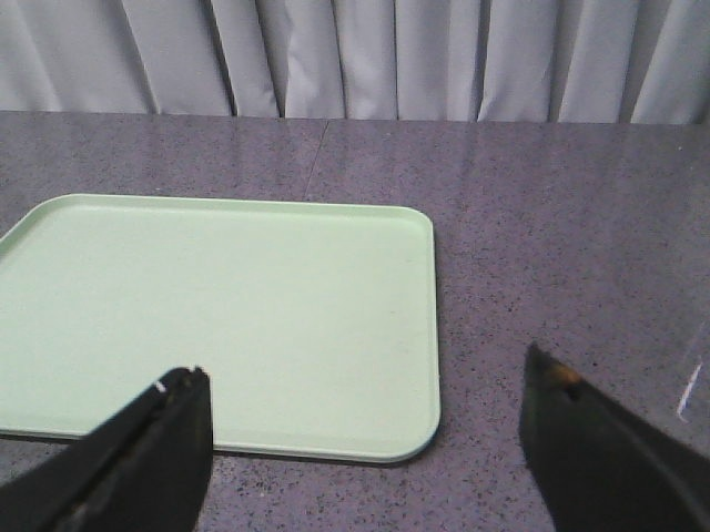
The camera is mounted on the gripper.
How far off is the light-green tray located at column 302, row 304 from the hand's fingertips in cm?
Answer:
From the end effector fingertips to the light-green tray located at column 302, row 304 it is 30.2 cm.
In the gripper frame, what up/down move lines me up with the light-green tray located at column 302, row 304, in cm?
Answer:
In the gripper's own frame, the vertical correction needed to align with the light-green tray located at column 302, row 304 is 11.1 cm down.
